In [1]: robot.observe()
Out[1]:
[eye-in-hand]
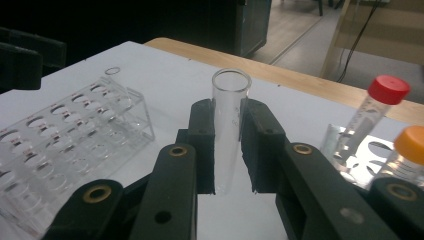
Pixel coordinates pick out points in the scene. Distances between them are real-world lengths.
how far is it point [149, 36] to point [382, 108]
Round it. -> ~112 cm
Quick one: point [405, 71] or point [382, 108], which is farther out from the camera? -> point [405, 71]
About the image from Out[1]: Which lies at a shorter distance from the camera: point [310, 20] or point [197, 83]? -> point [197, 83]
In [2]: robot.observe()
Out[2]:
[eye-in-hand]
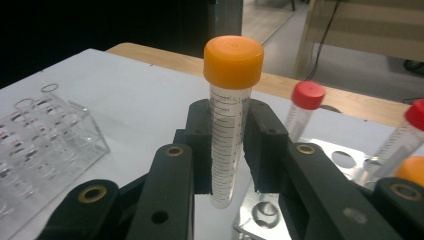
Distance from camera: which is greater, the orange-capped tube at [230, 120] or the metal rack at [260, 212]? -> the metal rack
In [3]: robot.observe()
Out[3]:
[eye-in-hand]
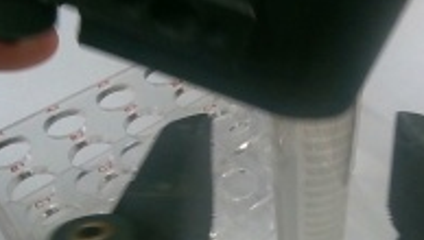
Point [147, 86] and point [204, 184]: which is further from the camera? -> point [147, 86]
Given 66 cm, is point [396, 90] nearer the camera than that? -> yes
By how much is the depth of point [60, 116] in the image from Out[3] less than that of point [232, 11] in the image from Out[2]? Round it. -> 152 cm
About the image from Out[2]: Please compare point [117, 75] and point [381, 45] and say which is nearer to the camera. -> point [117, 75]
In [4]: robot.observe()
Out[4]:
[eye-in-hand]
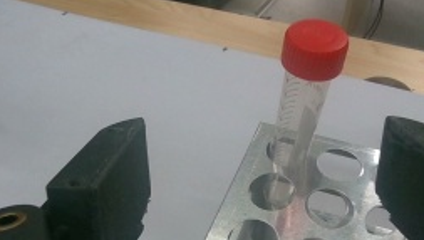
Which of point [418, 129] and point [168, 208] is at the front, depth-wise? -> point [418, 129]
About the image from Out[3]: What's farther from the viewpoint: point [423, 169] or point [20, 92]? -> point [20, 92]
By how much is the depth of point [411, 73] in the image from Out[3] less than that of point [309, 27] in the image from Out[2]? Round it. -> 101 cm
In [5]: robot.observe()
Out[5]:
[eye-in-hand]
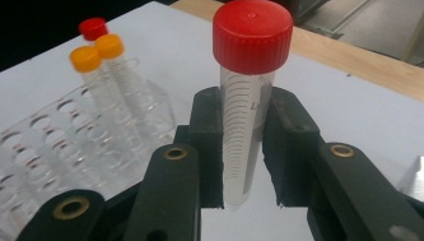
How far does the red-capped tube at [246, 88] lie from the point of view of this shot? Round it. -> ~7 cm
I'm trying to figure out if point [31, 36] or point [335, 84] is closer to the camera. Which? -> point [335, 84]
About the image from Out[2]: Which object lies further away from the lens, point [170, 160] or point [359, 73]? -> point [359, 73]
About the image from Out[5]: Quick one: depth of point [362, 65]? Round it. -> ~39 cm
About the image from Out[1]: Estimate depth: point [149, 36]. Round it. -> ~109 cm
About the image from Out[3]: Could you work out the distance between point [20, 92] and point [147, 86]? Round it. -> ~16 cm
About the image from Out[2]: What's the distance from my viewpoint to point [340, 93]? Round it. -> ~40 cm
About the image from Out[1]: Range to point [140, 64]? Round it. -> ~45 cm
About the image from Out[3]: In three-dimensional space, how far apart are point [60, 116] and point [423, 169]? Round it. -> ~16 cm
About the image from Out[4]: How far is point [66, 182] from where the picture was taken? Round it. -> ~7 cm
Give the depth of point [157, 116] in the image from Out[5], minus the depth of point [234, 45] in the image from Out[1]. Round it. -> -123 cm
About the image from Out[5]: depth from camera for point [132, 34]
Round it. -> ~46 cm
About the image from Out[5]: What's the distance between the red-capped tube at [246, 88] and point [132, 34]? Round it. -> ~43 cm
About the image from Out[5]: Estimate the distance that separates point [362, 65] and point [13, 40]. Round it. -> ~70 cm
